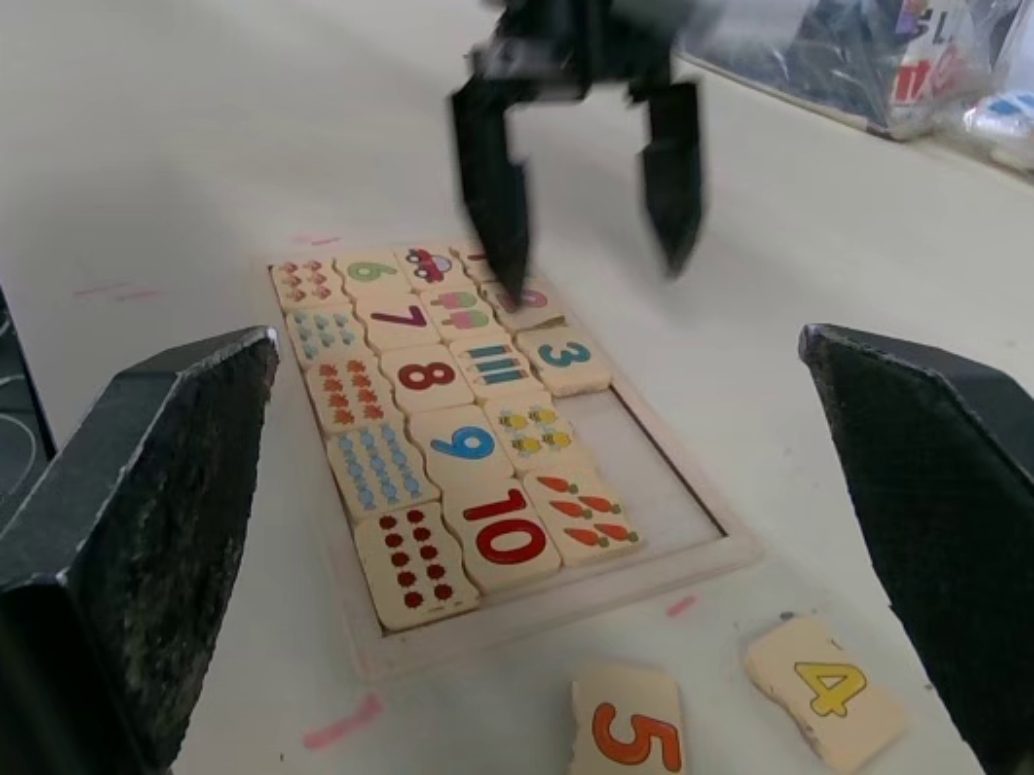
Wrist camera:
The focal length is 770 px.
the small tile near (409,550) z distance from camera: 9 in
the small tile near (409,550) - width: 1 in
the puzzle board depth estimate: 10 in
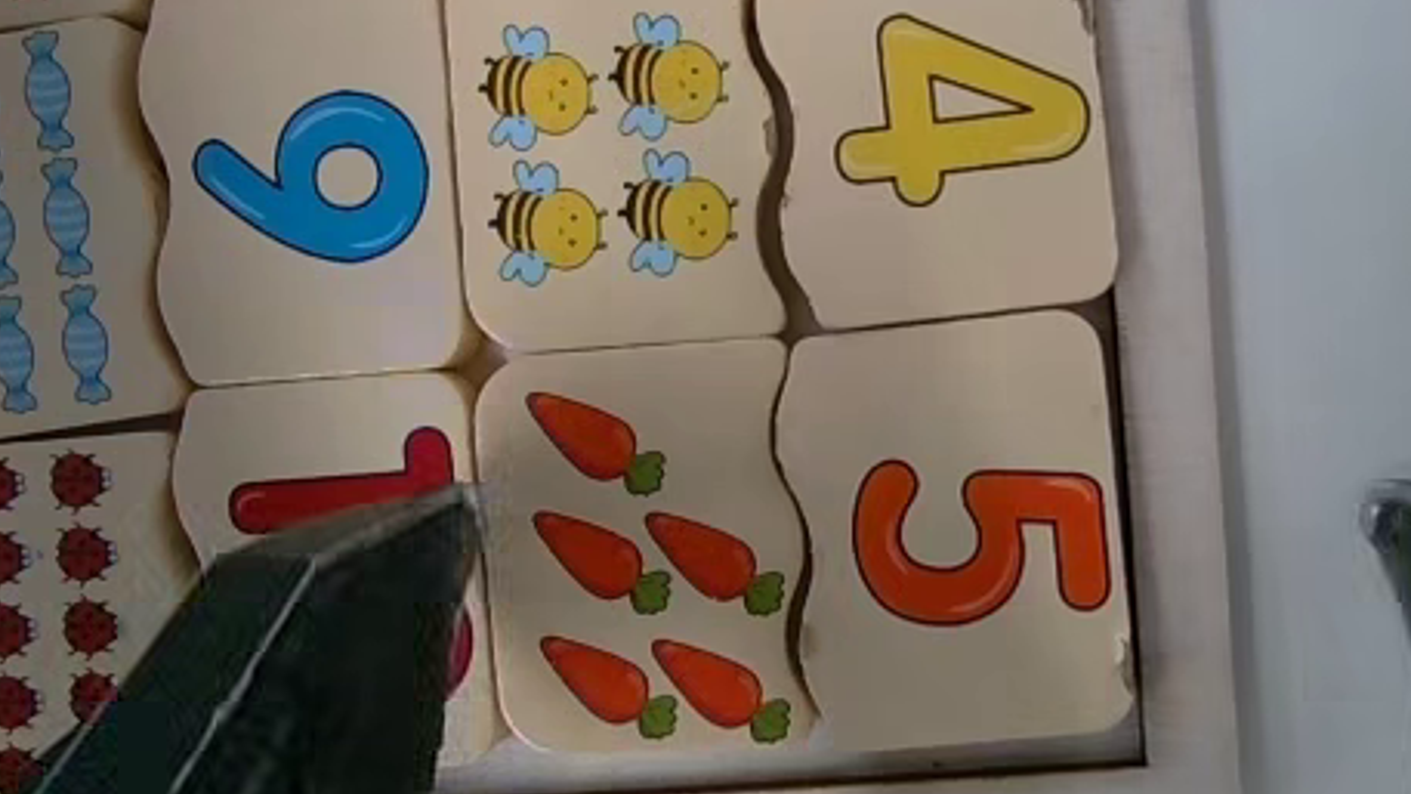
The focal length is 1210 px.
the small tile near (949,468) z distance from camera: 4 in
